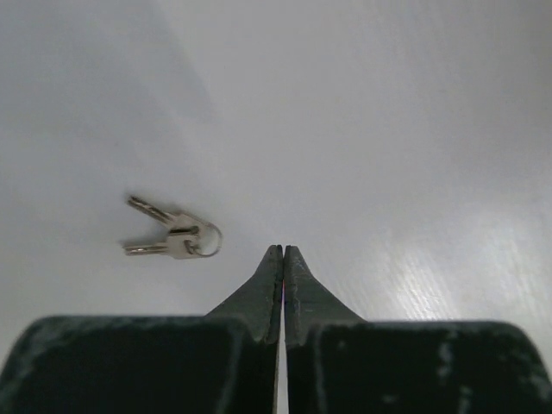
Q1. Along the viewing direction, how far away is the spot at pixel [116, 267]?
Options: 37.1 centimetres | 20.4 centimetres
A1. 20.4 centimetres

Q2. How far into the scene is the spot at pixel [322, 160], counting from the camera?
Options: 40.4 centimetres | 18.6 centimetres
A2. 18.6 centimetres

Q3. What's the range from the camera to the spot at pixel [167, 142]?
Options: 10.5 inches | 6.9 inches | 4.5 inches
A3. 6.9 inches

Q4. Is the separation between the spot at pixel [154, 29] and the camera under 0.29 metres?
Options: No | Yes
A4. Yes

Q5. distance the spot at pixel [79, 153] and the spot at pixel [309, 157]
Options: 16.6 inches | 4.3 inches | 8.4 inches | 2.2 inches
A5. 4.3 inches

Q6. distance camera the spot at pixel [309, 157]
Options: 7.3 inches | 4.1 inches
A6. 7.3 inches

